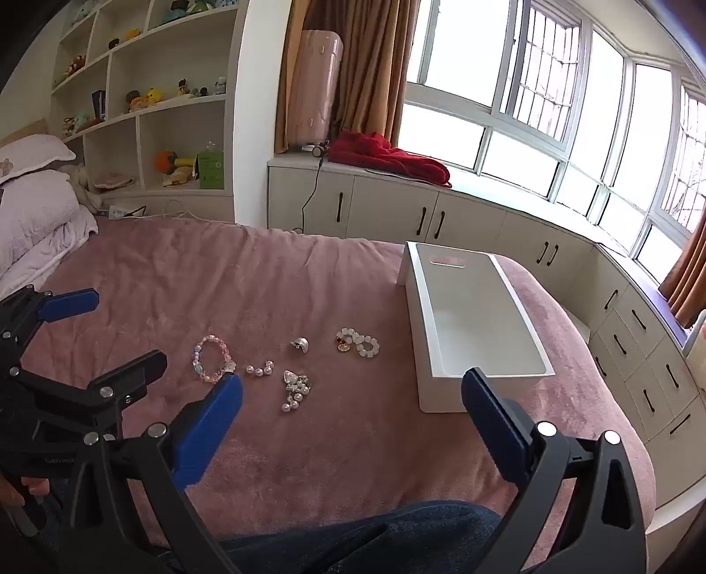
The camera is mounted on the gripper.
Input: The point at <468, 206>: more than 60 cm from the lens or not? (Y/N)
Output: Y
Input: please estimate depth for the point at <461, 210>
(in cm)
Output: 106.7
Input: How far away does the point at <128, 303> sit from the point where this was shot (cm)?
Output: 40.7
